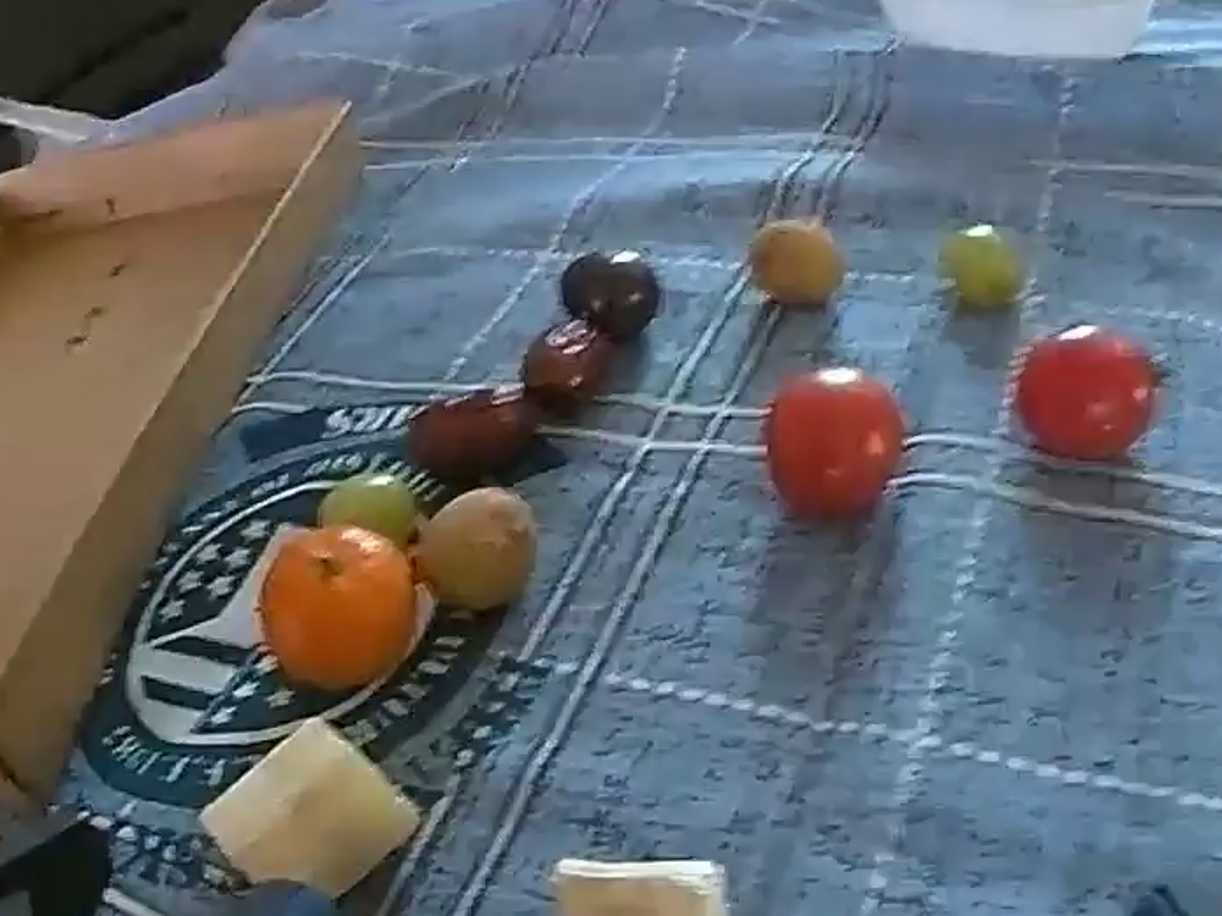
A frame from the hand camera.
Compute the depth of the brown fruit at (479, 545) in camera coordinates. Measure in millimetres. 224 millimetres.
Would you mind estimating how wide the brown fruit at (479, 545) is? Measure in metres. Approximately 0.026 metres.
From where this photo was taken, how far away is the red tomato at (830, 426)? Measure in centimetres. It's roughly 22.6 centimetres from the lens.
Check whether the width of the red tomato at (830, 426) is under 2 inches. yes
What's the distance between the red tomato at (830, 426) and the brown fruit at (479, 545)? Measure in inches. About 3.1 inches apart.
